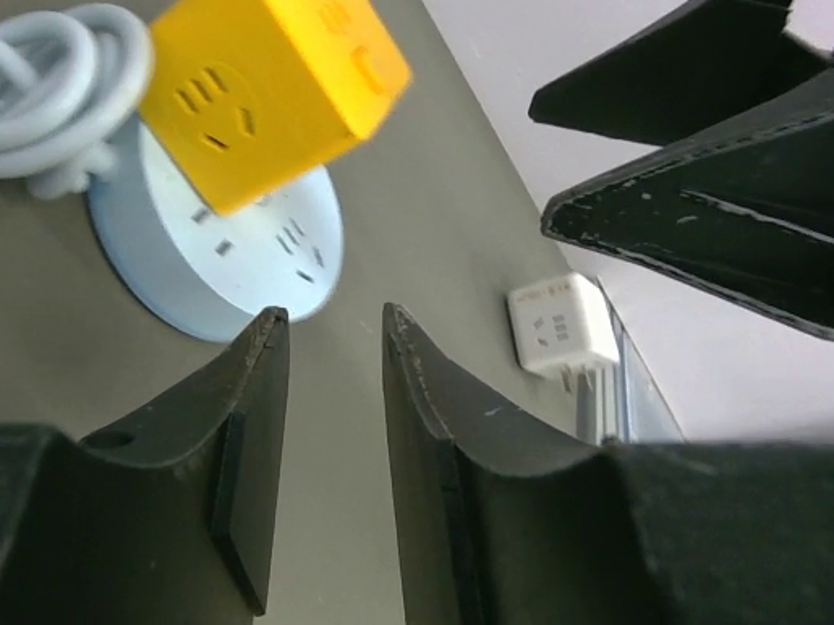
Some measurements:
If you convert top-origin pixel y to y-up coordinates using y' = height - y, which has the larger y', the white corded plug at (34, 94) or the white adapter at (559, 316)? the white corded plug
Looking from the camera, should the label 'the white corded plug at (34, 94) is on the left of the yellow cube at (282, 70)' be rejected? no
Tap the white adapter at (559, 316) on its side farthest from the white corded plug at (34, 94). Does it scoot right or left as the camera sees it? left
Which of the white adapter at (559, 316) or the white corded plug at (34, 94) could a straight wire from the camera reach using the shorter length? the white corded plug
Scanning the picture right to left like Arabic text, which would you reach first, the yellow cube at (282, 70) or the white adapter at (559, 316)? the white adapter
If you slide a card upward over the picture from the bottom, which of the white corded plug at (34, 94) or the white adapter at (559, 316) disappears sooner? the white adapter
